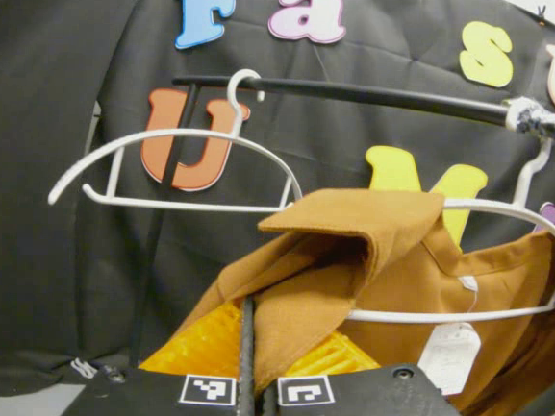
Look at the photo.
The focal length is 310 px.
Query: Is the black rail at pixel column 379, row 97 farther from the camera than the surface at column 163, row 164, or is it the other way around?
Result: surface at column 163, row 164
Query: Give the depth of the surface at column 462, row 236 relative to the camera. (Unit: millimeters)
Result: 694
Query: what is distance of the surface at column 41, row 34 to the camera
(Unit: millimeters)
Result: 522
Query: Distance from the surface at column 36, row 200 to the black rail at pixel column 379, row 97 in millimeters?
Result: 867
